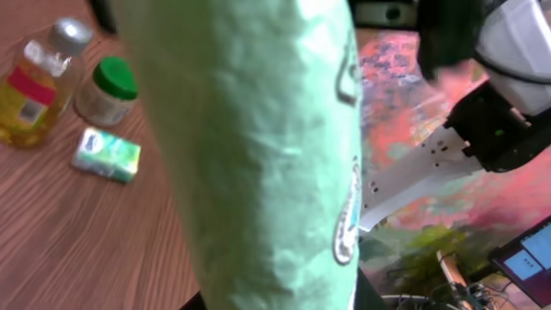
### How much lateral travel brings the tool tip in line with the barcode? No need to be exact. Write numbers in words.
twenty-seven centimetres left

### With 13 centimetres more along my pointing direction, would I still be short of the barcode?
yes

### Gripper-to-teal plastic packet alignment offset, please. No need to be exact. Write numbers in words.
one centimetre left, seven centimetres up

